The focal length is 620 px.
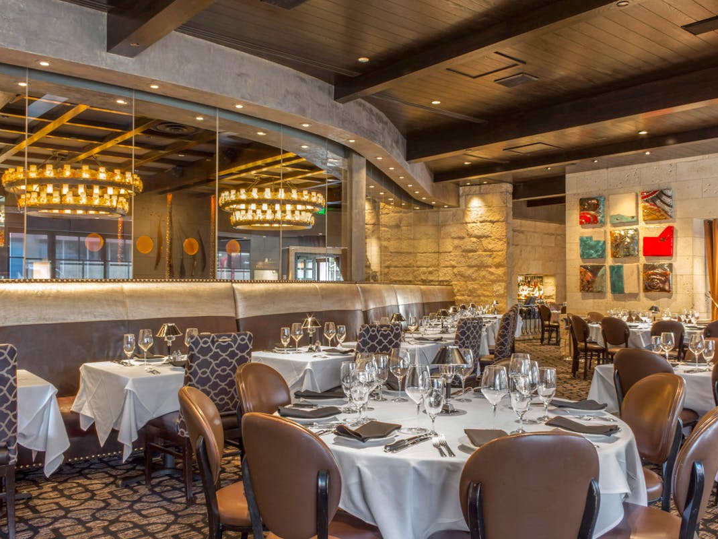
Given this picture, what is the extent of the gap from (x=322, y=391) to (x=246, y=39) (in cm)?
361

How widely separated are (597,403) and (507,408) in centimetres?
40

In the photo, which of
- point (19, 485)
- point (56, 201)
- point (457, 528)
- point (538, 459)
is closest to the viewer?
point (538, 459)

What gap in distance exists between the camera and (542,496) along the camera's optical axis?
5.55 feet

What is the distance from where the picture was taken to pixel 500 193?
13.5m

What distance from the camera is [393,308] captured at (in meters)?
9.80

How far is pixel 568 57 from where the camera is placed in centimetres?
654

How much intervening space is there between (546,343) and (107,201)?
1097 cm

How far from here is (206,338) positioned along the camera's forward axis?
405 centimetres

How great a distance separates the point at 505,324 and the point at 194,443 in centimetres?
498

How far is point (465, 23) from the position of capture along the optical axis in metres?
5.63

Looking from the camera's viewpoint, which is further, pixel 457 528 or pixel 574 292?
pixel 574 292

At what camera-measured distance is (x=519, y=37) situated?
5361mm

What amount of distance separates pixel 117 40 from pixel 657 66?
18.4ft

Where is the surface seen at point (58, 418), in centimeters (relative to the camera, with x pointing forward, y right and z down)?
(391, -188, 93)

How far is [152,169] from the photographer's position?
21.9 ft

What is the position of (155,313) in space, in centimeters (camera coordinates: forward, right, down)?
(598, -195, 42)

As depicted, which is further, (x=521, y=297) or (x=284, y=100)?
(x=521, y=297)

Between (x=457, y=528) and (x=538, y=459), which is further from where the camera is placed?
(x=457, y=528)

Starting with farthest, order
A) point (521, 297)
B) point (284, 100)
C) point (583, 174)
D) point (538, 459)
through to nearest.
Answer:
point (521, 297) → point (583, 174) → point (284, 100) → point (538, 459)

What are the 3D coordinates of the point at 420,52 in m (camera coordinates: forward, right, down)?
(6.35, 0.64, -2.22)

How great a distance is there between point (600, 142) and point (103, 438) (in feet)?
28.3

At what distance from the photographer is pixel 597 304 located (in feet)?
37.3
